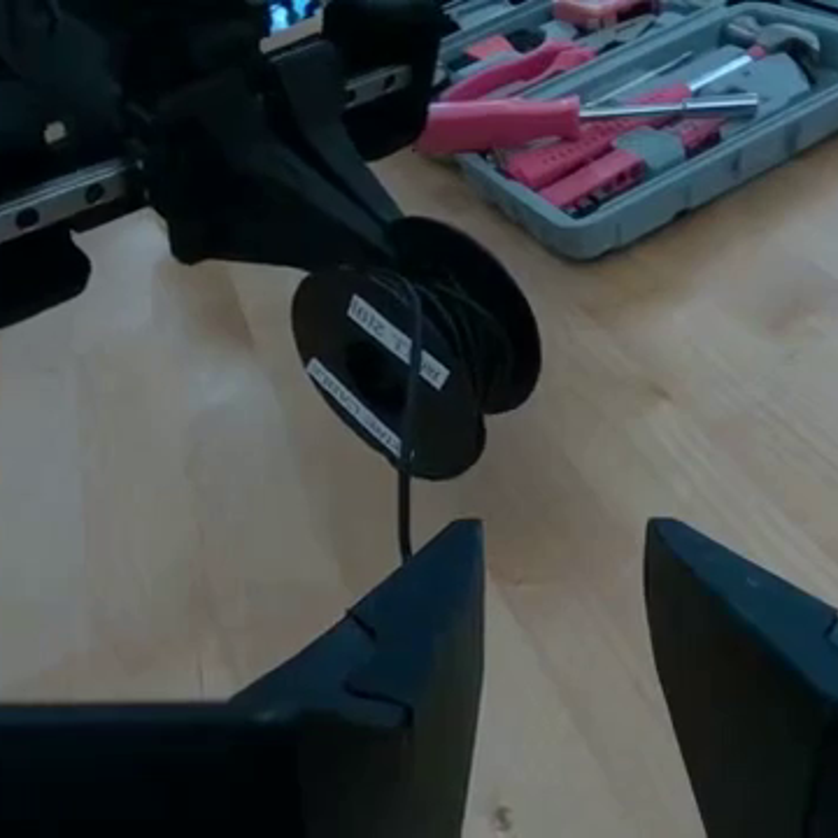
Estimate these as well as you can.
**Question:** Should the gripper head right in the camera's view if it wants to get sideways closer to the black spool?
**Answer:** no

**Question:** If someone said the camera shows the black spool on the gripper's left, would you disagree or agree?
**Answer:** agree

